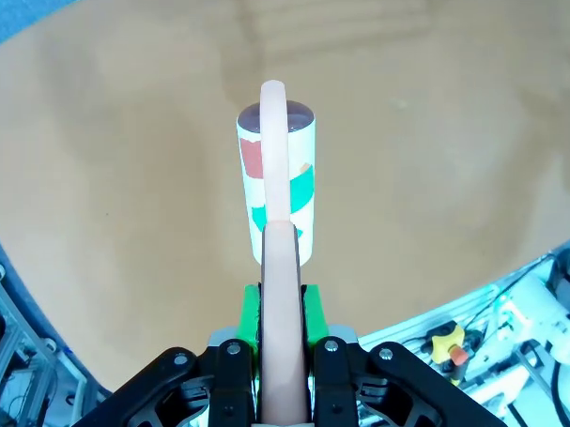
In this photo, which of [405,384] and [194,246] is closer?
[405,384]

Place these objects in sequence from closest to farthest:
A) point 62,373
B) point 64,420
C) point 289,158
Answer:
point 289,158
point 62,373
point 64,420

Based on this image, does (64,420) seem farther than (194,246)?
Yes

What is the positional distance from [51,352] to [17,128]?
63.22 inches

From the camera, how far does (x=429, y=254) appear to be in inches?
19.98

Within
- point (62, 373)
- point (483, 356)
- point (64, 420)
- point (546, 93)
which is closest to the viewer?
point (546, 93)

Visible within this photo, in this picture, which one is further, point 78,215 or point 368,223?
point 368,223

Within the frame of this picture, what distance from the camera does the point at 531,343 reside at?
89.9cm

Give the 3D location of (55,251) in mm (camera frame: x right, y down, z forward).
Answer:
(-311, 52, 388)

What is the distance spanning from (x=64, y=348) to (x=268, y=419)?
1.931m

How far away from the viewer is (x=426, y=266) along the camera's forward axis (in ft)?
1.698

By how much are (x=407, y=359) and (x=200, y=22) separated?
35.3 cm

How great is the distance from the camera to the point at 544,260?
2.406 ft

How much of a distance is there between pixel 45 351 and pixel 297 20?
1817mm

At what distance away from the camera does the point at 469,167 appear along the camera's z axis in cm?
45.3

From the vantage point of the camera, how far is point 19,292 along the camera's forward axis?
1276 millimetres

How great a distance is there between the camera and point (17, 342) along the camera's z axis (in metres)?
1.139

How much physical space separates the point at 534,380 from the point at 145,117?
1.306 metres

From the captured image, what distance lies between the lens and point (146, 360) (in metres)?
0.496

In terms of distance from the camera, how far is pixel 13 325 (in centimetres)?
116.2

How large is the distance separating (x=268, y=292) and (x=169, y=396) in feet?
0.177

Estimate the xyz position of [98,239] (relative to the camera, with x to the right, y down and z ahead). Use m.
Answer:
(-0.241, 0.034, 0.394)

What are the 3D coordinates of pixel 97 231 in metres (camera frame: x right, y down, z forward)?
(-0.239, 0.023, 0.388)
